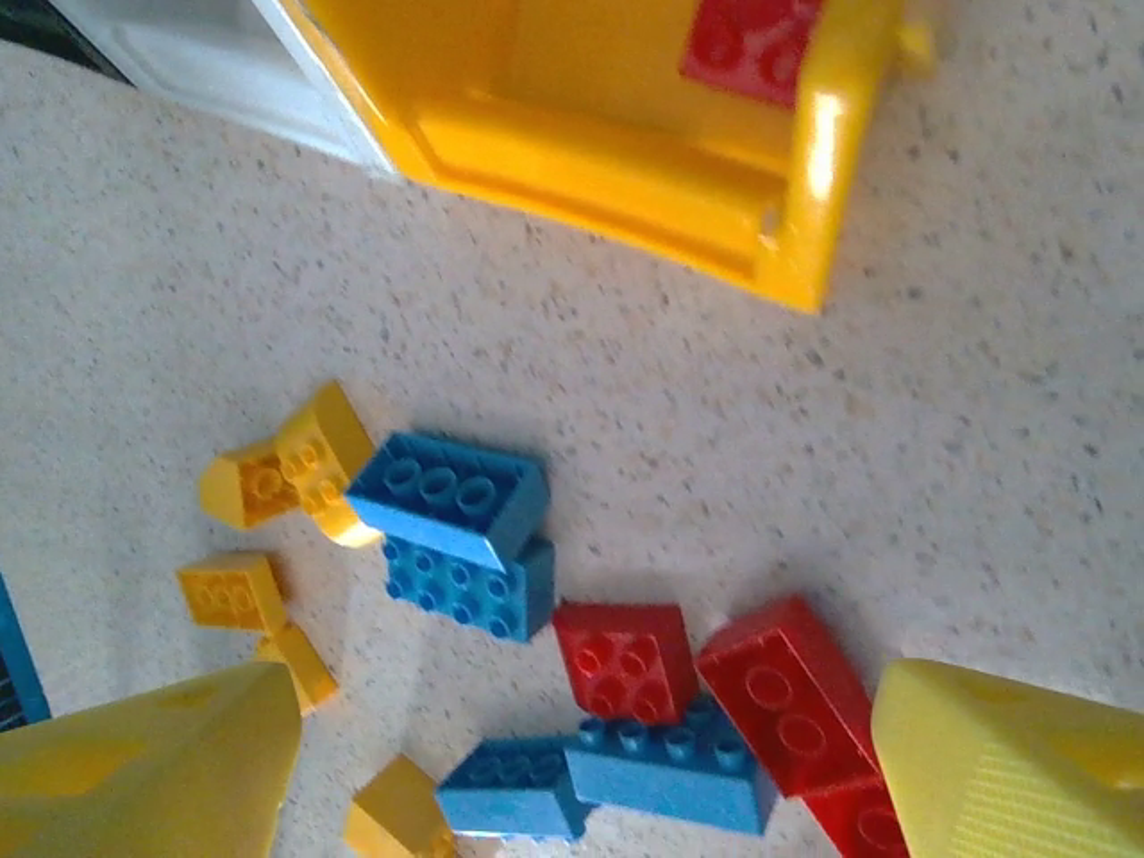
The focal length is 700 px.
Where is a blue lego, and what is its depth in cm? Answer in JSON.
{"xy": [467, 501], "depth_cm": 23.2}
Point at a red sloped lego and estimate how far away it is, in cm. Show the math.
Location: (626, 653)
Edges: (625, 605), (625, 717)
Span in the image = 717 − 605 = 112 px
Actual span ≈ 3.6 cm
Depth = focal length × actual span / span in the image = 700 × 3.6 / 112 = 22.5 cm
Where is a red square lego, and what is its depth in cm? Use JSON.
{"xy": [748, 43], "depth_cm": 14.8}
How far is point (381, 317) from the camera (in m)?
0.258
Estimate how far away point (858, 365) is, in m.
0.178
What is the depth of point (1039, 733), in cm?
6.9
